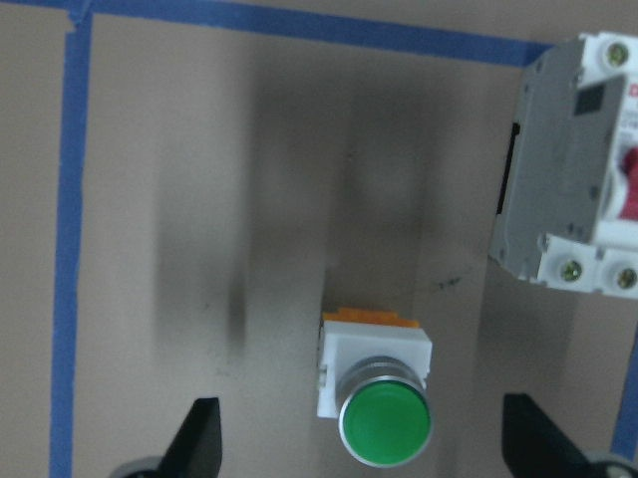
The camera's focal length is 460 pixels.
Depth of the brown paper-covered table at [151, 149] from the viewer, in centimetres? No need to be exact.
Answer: 18 centimetres
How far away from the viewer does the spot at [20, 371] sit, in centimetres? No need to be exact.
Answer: 19 centimetres
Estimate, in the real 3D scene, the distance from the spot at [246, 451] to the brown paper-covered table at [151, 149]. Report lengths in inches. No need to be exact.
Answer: 5 inches
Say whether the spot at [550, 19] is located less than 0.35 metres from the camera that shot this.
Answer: yes
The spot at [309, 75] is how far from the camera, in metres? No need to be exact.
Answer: 0.18 metres
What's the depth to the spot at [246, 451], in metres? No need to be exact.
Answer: 0.20 metres
